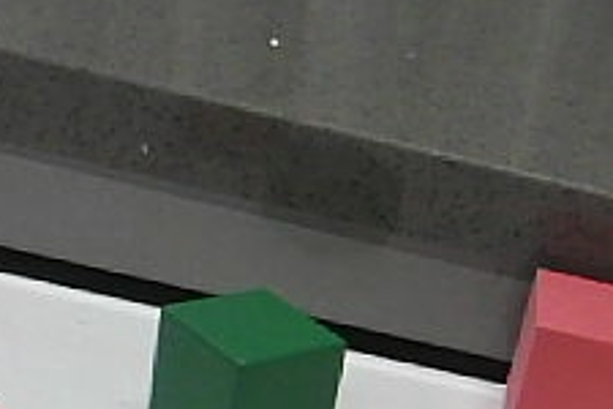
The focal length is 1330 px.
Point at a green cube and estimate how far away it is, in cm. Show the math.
Position in the image: (249, 372)
Endpoints: (153, 375), (334, 398)
Span in pixels = √((334 − 153)² + (398 − 375)²) = 182 px
Real span ≈ 6.4 cm
Depth = focal length × real span / span in pixels = 1330 × 6.4 / 182 = 46.8 cm
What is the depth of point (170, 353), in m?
0.47
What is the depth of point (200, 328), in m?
0.46
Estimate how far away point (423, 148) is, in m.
0.54
